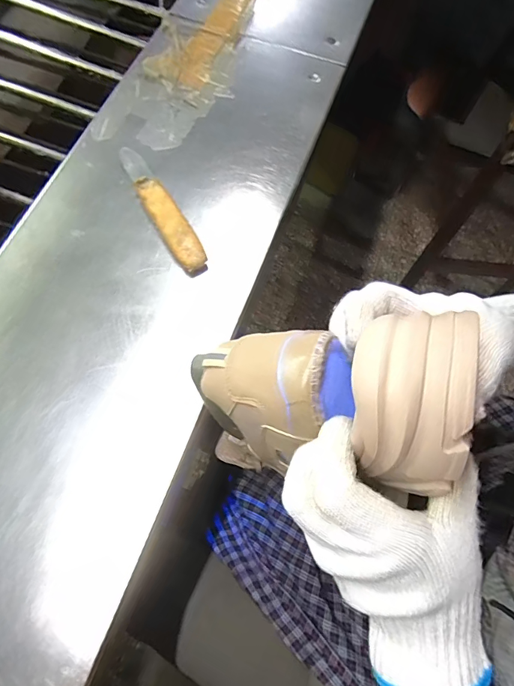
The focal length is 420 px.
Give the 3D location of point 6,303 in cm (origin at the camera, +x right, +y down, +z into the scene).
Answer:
(-22.3, -3.6, 37.5)

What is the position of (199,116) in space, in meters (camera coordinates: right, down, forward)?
(-0.065, -0.254, 0.471)

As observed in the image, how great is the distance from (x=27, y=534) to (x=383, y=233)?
1249mm

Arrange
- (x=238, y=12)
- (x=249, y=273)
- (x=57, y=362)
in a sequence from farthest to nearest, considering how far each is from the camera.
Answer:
1. (x=238, y=12)
2. (x=249, y=273)
3. (x=57, y=362)

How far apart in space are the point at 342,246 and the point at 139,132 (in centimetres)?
91.7

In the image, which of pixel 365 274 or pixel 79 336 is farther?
pixel 365 274

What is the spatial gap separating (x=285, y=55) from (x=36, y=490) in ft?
1.786

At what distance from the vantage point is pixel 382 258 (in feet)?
4.215

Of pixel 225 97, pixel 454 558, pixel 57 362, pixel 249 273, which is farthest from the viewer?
pixel 225 97

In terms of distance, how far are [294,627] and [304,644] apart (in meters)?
0.015

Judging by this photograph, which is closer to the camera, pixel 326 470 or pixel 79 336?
pixel 326 470

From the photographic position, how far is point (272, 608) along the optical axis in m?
0.404

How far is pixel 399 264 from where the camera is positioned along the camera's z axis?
1.280 m

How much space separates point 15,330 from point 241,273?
0.681 ft

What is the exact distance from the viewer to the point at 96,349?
364mm

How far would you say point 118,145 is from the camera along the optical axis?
44.7 centimetres

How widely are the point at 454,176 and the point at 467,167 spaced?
0.044 meters

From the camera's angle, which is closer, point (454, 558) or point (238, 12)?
point (454, 558)

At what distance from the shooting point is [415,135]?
46.58 inches

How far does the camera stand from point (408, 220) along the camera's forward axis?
1.333m

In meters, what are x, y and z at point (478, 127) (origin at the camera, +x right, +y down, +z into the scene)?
(0.697, -0.680, 1.323)

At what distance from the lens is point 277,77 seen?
50.4 centimetres

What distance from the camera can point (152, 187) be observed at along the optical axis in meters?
0.417
